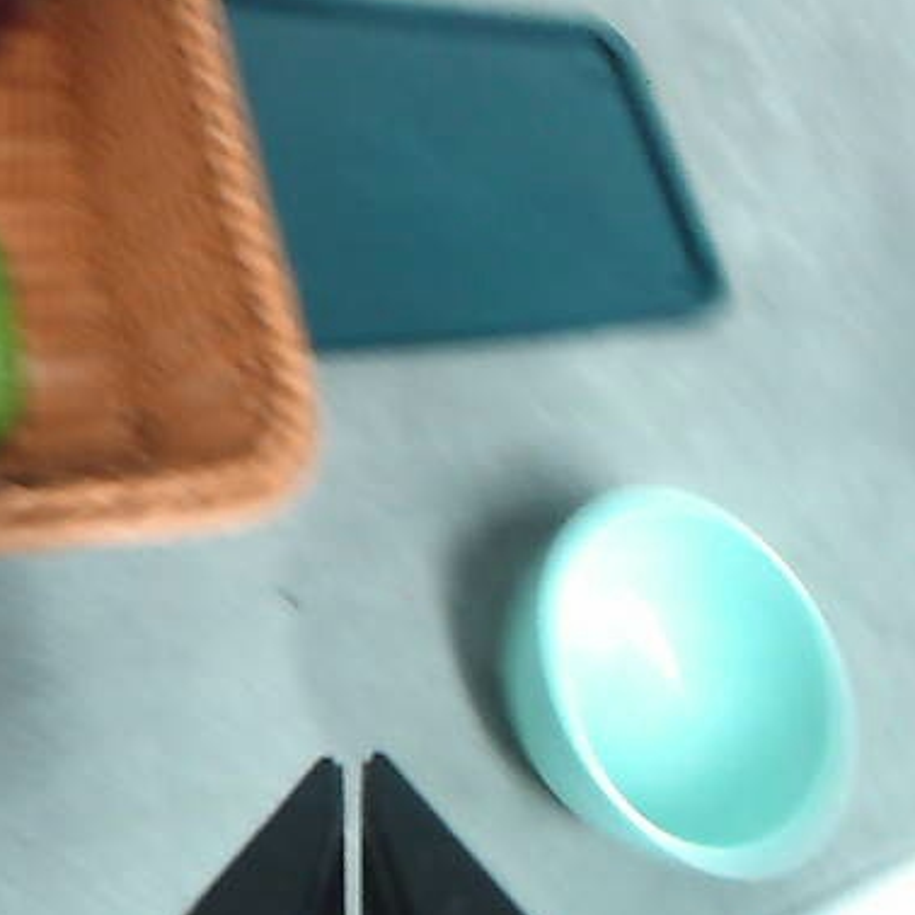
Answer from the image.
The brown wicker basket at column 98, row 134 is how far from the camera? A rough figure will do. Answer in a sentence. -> The depth at the brown wicker basket at column 98, row 134 is 362 mm.
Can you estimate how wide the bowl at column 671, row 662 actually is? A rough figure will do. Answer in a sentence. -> The breadth of the bowl at column 671, row 662 is about 123 mm.
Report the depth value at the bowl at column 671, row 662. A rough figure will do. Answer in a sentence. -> The camera sees the bowl at column 671, row 662 at a depth of 415 mm.
